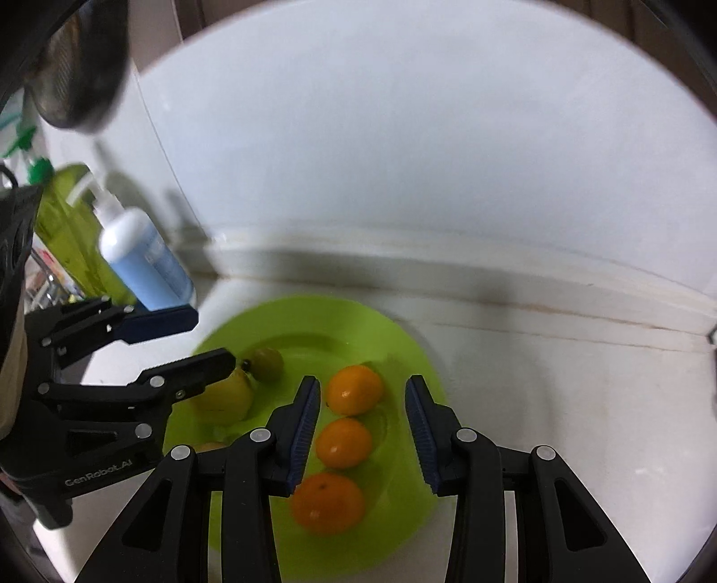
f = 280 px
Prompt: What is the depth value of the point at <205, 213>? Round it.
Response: 24 cm

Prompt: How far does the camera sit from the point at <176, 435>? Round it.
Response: 17 cm

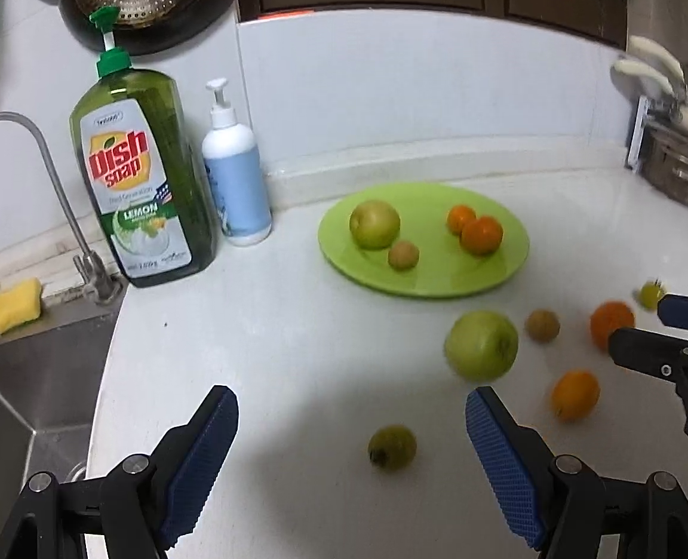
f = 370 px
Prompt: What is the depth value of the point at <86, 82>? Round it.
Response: 31 cm

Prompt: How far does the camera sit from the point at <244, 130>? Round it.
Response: 35 cm

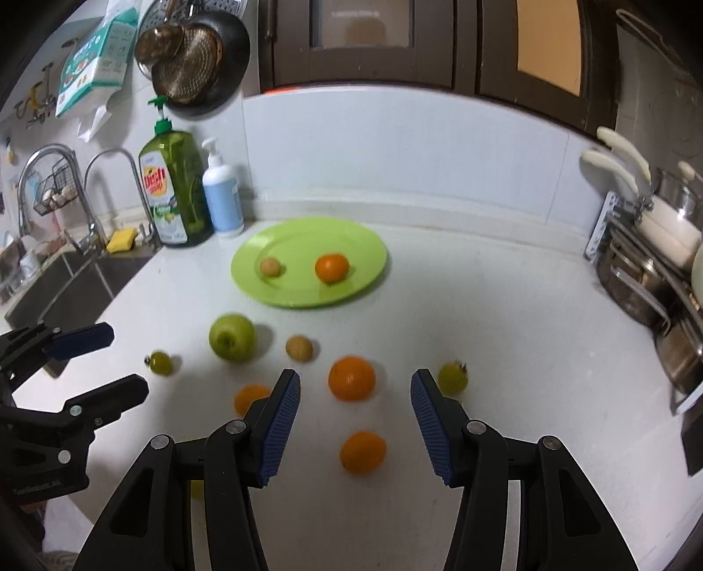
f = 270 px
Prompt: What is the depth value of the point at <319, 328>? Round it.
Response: 30 cm

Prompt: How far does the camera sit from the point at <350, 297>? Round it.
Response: 34 cm

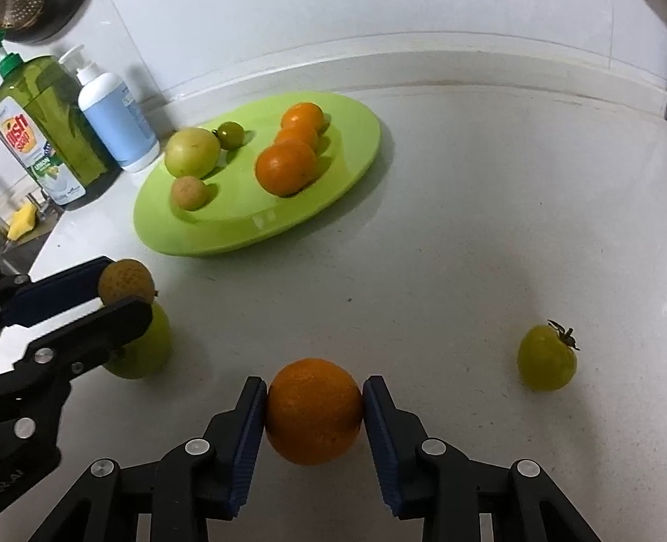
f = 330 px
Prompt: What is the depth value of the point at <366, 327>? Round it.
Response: 16 cm

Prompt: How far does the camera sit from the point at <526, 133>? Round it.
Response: 24 cm

